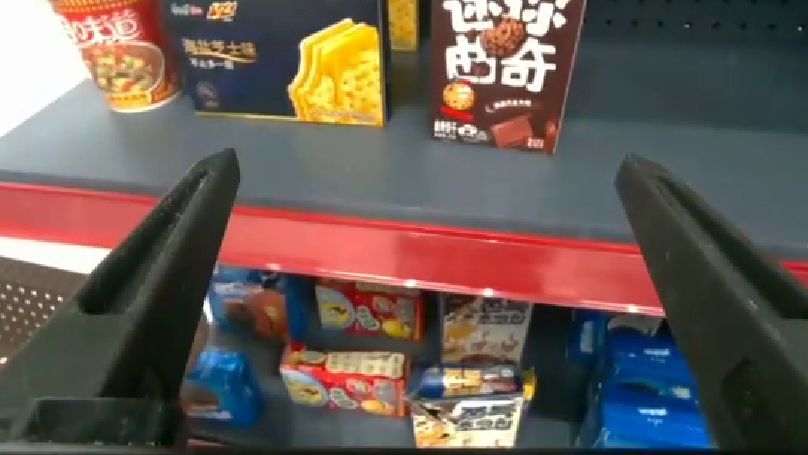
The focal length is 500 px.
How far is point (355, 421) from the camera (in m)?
0.58
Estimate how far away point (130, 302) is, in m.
0.08
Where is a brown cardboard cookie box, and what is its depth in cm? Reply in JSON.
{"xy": [510, 24], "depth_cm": 28.7}
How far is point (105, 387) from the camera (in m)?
0.07
